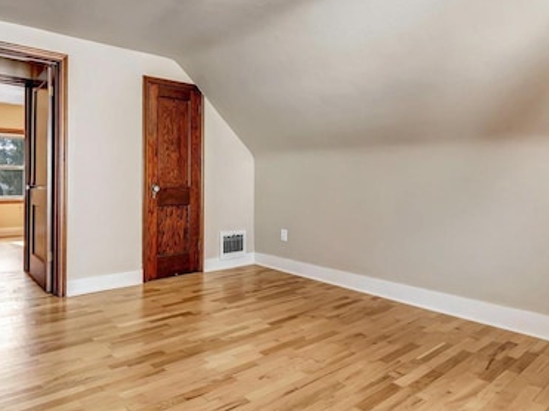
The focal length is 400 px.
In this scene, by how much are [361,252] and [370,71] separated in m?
1.69

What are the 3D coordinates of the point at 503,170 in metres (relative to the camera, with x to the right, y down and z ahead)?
(1.57, -0.26, 3.12)

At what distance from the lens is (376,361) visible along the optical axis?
2.45 meters

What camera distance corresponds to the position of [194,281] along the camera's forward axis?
3880 millimetres

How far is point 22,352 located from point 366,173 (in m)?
3.08

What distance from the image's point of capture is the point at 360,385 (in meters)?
2.16

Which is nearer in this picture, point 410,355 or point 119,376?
point 119,376

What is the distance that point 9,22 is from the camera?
8.80ft

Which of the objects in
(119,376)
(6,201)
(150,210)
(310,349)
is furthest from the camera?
(6,201)

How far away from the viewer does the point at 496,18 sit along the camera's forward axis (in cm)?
231

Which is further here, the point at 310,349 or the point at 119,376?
the point at 310,349

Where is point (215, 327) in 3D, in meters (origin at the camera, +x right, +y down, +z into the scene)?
(-0.43, 0.84, 2.75)

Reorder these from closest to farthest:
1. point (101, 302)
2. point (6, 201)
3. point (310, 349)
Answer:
point (310, 349) → point (101, 302) → point (6, 201)

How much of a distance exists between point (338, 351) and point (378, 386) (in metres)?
0.40

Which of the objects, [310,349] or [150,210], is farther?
[150,210]

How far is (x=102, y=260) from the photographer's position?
3.43 m

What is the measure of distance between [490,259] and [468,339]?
2.14ft

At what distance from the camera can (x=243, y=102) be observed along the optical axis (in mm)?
3903

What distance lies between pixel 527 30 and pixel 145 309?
9.81 feet

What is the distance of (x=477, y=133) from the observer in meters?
3.13

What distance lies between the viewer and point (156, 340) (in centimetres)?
247

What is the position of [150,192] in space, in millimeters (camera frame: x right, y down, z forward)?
(-1235, -123, 3730)

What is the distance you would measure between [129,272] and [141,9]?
2.31 m
